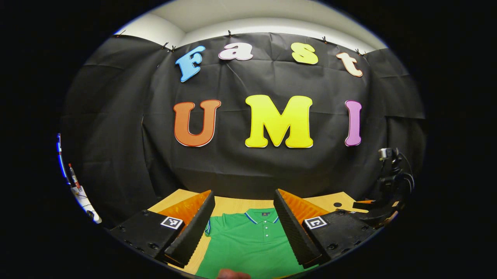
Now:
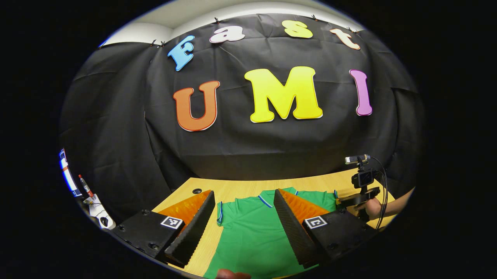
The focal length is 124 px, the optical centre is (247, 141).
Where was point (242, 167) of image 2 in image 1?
[231, 186]
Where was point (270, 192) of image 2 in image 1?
[256, 210]
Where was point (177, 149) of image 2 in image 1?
[169, 160]
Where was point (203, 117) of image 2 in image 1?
[200, 135]
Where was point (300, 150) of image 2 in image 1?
[288, 175]
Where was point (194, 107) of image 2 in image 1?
[193, 123]
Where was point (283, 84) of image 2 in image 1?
[280, 113]
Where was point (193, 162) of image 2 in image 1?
[183, 175]
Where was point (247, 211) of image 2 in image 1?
[234, 225]
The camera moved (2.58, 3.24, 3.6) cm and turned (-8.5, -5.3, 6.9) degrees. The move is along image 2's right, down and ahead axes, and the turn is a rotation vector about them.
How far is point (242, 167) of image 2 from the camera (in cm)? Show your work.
Match in image 1: (231, 186)
Lens distortion: too large to triangulate
Depth by eye ≈ 62.8 cm
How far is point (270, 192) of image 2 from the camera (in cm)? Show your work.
Match in image 1: (256, 210)
Lens distortion: too large to triangulate
Depth by eye ≈ 49.2 cm
